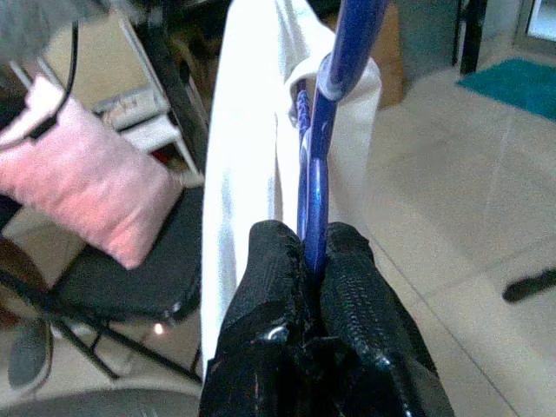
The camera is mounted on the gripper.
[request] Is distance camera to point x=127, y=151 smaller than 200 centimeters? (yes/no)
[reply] Yes
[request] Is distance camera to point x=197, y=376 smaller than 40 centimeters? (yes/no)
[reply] No
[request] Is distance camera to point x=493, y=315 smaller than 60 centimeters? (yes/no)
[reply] No
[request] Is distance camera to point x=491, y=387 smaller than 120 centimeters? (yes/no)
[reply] Yes
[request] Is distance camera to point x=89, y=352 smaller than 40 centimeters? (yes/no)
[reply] No
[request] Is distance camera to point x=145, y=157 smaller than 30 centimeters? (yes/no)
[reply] No
